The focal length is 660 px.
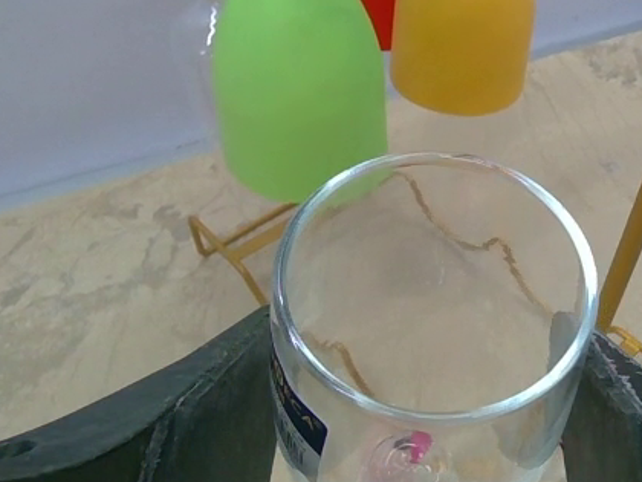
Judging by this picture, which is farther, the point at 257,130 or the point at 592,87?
the point at 592,87

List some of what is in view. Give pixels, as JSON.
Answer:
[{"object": "green glass", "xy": [298, 77]}, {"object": "orange glass", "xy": [462, 2]}, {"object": "small dark label", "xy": [298, 421]}]

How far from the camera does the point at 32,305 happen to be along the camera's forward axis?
519 millimetres

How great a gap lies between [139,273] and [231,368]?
0.432 metres

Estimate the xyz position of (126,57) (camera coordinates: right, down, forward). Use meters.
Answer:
(-0.157, -0.152, 0.581)

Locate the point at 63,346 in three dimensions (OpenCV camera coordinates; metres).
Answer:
(-0.171, 0.071, 0.493)

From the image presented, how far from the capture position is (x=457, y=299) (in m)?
0.144

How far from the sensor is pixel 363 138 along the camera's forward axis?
0.300 m

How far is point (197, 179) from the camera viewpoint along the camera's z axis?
598 mm

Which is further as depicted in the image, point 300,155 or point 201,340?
point 201,340

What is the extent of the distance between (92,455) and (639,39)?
0.790 m

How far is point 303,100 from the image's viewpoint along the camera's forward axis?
0.279 metres

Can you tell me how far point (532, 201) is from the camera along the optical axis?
0.383 feet

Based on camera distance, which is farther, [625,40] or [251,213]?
[625,40]

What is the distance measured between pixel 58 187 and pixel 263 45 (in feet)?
1.301

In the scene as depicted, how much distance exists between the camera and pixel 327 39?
271 mm

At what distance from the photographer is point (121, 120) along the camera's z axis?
61.7cm

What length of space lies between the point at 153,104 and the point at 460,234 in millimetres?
530
